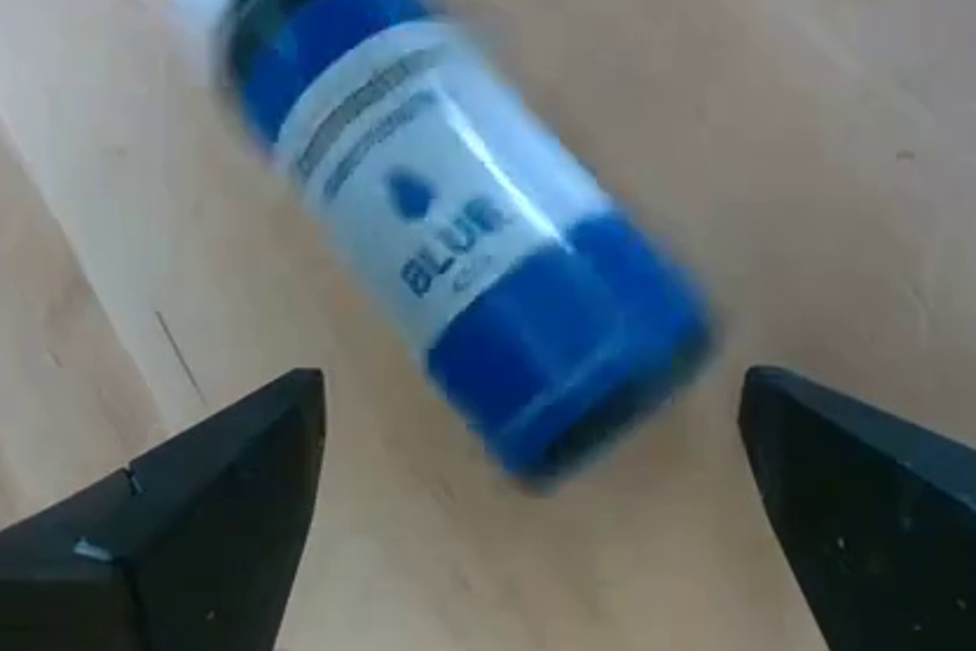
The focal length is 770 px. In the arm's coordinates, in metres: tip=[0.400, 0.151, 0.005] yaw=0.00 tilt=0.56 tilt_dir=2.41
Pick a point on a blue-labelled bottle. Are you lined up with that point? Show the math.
Blue-labelled bottle: at (527, 291)
Going straight down, the gripper lands at: (555, 413)
Error right in the image ≈ 0.005 m (measured in the arm's xy plane; from this camera angle, the point appears left of the landing spot)
Error up in the image ≈ 0.018 m
Image right, in the arm's axes = (cos(yaw), sin(yaw)) = (cos(0.00), sin(0.00)) = (1.000, 0.000)
Image up, in the arm's axes = (-sin(yaw), cos(yaw)) = (0.000, 1.000)
Move = error right * image right + error up * image up = 0.005 * (1.000, 0.000) + 0.018 * (0.000, 1.000) = (0.005, 0.018) m
New position = tip + move = (0.400, 0.151) + (0.005, 0.018) = (0.405, 0.169) m
Length of the move = sqrt(0.005^2 + 0.018^2) = 0.019 m
Lined up (within 0.02 m)? 0.019 < 0.02, so yes
